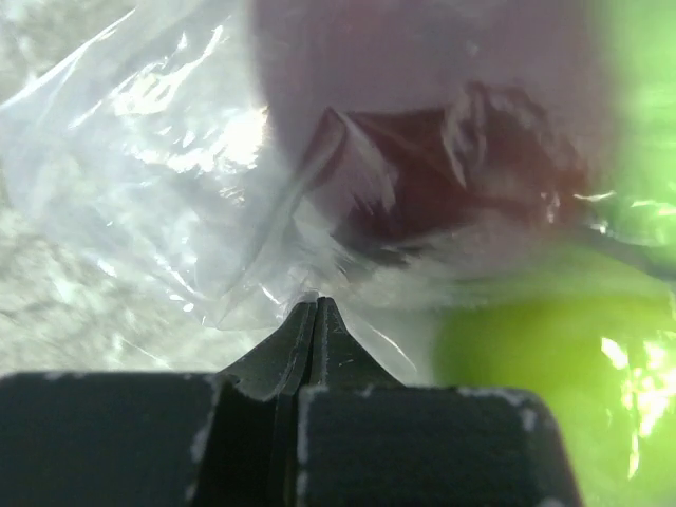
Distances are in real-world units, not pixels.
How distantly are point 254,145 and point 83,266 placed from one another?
0.294 ft

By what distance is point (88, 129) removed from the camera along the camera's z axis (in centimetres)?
14.3

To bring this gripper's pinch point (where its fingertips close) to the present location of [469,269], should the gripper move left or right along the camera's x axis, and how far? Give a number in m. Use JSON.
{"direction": "right", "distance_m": 0.056}

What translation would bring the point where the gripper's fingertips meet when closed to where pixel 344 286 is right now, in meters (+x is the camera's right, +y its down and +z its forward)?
(0.009, -0.006, 0.016)

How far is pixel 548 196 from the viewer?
14.3cm

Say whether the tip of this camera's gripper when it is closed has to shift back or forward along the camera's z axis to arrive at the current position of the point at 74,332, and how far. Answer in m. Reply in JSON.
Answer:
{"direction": "forward", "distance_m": 0.033}

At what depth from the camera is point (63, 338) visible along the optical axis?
7.26 inches

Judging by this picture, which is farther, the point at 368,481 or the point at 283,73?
the point at 283,73

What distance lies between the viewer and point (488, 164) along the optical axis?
0.458 ft

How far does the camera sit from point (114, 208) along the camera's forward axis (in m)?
0.156

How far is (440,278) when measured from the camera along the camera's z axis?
15.9cm

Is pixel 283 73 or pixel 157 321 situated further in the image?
pixel 157 321

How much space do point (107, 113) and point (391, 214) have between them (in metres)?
0.104

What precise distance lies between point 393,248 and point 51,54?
0.132 meters

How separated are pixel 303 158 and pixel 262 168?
0.015 metres

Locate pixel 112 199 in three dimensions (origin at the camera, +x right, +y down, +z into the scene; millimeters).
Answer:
(-84, -21, 154)

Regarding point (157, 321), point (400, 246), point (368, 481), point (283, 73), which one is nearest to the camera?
point (368, 481)

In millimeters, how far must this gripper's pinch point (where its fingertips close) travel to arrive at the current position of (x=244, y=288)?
37

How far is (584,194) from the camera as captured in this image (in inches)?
5.58

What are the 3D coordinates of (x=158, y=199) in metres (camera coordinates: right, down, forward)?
(-0.066, -0.021, 0.153)

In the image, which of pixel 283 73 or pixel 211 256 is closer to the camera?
pixel 283 73

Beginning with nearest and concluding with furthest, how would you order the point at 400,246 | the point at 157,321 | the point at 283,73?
1. the point at 283,73
2. the point at 400,246
3. the point at 157,321

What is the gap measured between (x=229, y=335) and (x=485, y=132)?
0.129 metres

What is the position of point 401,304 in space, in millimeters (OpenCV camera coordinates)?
(26, 20, 168)

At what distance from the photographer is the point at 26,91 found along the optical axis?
13.8cm

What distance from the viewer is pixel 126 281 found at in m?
0.170
